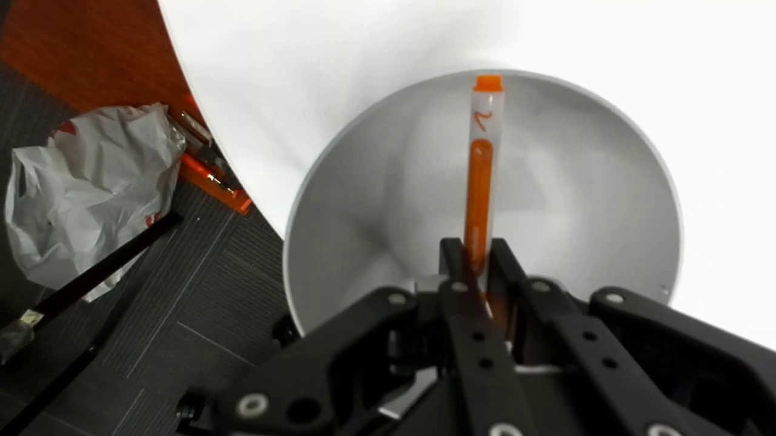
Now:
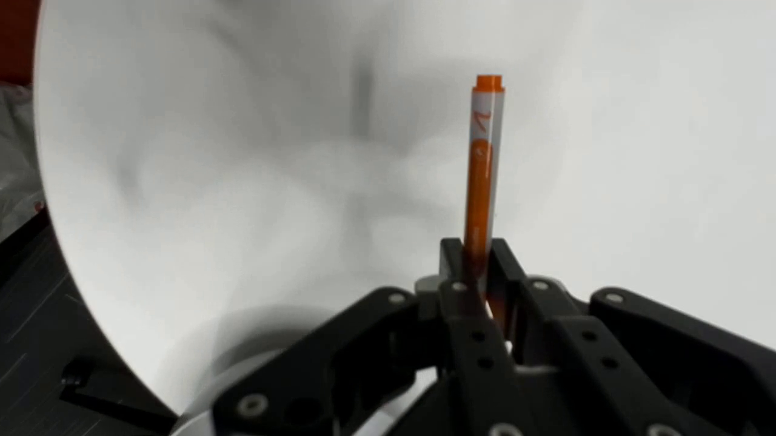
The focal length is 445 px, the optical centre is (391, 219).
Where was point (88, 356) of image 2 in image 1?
[199, 388]
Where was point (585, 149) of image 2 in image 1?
out of view
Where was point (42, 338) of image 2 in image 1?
[157, 371]
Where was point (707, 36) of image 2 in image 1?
out of view
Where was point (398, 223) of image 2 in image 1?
out of view
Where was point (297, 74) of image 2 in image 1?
out of view
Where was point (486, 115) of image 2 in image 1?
moved
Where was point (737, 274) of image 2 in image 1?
out of view
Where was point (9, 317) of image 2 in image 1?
[128, 350]
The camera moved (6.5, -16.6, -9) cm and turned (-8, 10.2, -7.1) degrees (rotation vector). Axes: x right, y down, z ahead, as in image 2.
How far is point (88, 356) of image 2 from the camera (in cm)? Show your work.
In image 1: (199, 388)
Lens distortion: small
Corrected for the turn = (199, 388) rotated by (8, -10.2, 7.1) degrees = (89, 302)
Parallax in y = 302 - 356 = -54 px
Pixels from centre = 302 - 219 = 83 px
Depth = (focal length · move down - pixels from centre · move ahead) / parallax = (445 · (-16.6) - 83 · (-9)) / (-54) = (-7387 - (-747)) / (-54) = -6640 / (-54) = 123.0 cm
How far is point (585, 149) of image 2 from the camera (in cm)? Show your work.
In image 1: out of view, so can't triangulate
Estimated depth ≈ 27.3 cm
